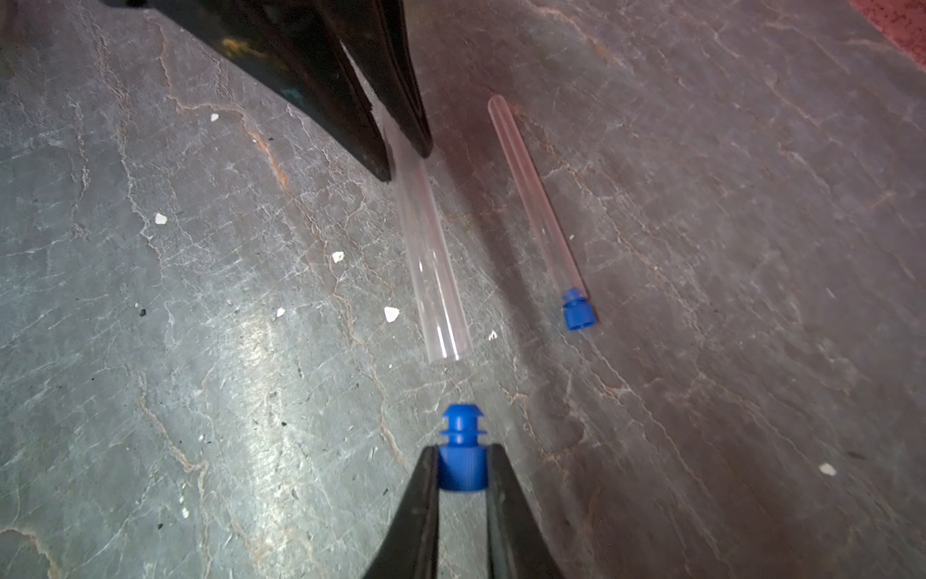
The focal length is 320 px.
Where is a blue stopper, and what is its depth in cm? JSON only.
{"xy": [462, 451], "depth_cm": 8.8}
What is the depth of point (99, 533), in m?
0.150
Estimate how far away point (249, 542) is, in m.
0.150
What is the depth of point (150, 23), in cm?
26.3
